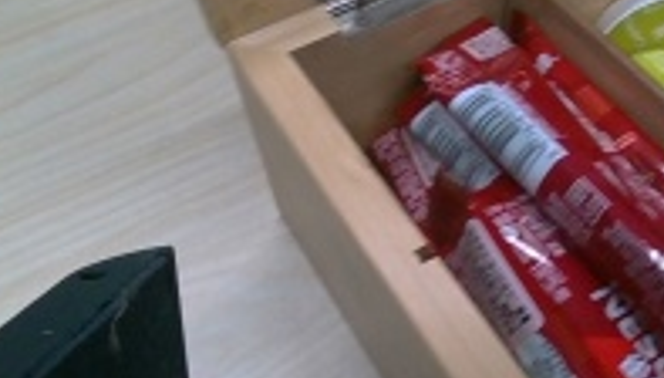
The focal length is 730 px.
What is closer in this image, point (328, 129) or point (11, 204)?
point (328, 129)

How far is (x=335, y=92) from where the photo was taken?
203 millimetres

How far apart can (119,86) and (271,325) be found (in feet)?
0.406

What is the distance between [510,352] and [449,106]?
0.217ft

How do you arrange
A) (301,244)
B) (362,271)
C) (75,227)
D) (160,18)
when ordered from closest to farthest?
(362,271) → (301,244) → (75,227) → (160,18)

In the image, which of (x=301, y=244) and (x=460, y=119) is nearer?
(x=460, y=119)

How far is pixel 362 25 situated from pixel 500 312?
9.1 cm

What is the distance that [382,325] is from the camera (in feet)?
0.552

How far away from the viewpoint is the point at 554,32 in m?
0.192

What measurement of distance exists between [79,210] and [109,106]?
0.048 m

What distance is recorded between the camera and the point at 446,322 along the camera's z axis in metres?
0.137

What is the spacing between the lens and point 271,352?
22.0 centimetres

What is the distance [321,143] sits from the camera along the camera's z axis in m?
0.168

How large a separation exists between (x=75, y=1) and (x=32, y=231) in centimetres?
11.7

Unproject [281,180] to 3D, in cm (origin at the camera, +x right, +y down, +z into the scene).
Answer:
(-1.3, -0.2, 21.3)

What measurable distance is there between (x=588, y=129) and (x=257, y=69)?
81 mm

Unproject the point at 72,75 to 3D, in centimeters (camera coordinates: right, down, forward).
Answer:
(-9.8, -4.3, 30.4)

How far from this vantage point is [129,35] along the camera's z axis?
315mm

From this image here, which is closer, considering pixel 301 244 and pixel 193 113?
pixel 301 244

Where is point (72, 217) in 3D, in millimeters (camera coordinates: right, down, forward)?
(-85, 10, 262)

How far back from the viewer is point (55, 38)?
12.57 inches

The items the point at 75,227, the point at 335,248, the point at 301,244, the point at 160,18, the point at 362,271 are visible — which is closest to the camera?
the point at 362,271

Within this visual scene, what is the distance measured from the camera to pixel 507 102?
164 mm
